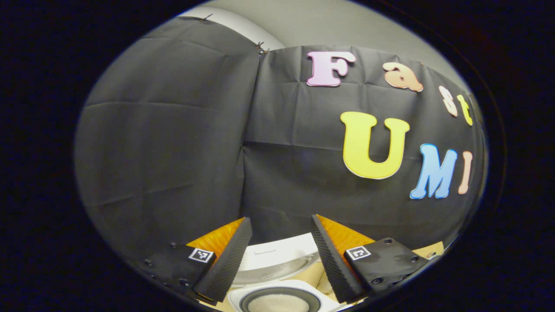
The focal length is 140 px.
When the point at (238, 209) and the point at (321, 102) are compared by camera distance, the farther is the point at (238, 209).
